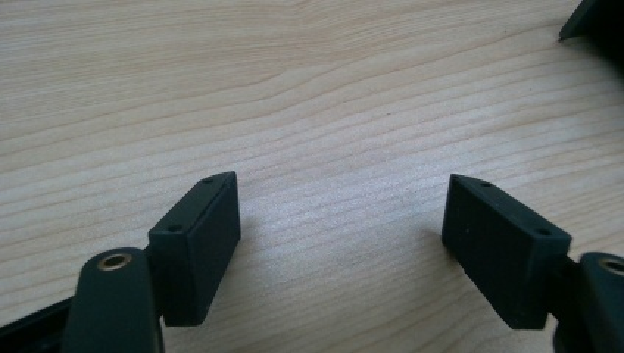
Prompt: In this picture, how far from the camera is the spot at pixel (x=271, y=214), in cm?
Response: It's about 11.1 centimeters away.

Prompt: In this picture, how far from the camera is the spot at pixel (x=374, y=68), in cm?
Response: It's about 14.5 centimeters away.

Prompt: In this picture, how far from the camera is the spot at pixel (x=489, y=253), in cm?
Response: It's about 7.4 centimeters away.

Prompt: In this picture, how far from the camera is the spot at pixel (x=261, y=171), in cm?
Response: It's about 11.9 centimeters away.

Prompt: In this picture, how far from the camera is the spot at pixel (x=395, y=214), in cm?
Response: It's about 11.2 centimeters away.

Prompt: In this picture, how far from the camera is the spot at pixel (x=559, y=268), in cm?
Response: It's about 6.3 centimeters away.

